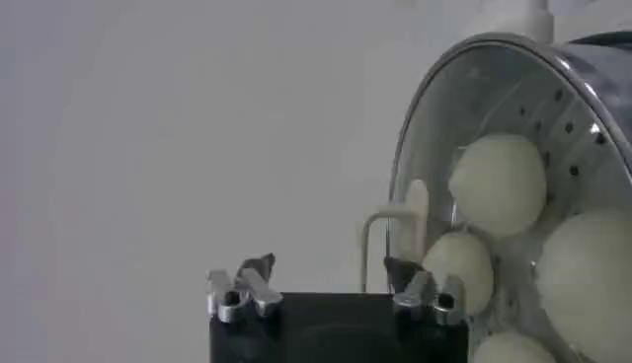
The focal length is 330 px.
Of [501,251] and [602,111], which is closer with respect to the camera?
[602,111]

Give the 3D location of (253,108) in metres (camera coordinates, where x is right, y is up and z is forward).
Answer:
(-0.103, 0.126, 0.555)

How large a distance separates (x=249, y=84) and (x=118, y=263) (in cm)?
40.2

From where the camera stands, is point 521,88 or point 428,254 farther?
point 428,254

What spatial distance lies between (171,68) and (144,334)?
1.575ft

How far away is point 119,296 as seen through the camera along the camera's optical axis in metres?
0.591

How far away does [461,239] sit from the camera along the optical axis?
302 millimetres

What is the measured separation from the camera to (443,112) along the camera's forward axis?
268 millimetres

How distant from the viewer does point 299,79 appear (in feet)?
1.826

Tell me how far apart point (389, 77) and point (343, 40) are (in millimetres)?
101

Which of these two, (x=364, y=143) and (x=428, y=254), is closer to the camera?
(x=428, y=254)

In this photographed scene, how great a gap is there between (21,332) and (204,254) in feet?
1.208

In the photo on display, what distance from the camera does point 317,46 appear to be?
553mm

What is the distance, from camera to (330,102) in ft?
1.857

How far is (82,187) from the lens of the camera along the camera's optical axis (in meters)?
0.580

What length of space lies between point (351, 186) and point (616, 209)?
421 millimetres

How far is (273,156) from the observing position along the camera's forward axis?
569mm

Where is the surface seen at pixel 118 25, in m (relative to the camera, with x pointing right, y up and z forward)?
(-0.329, 0.265, 0.545)

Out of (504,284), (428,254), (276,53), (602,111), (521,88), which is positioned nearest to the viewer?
(602,111)

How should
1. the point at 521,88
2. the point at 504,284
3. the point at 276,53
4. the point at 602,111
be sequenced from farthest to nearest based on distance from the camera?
1. the point at 276,53
2. the point at 504,284
3. the point at 521,88
4. the point at 602,111

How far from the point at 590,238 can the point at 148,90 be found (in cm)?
60.2

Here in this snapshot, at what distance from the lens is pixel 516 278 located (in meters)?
0.253

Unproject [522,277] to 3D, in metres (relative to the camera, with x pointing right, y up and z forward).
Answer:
(0.159, -0.073, 0.245)
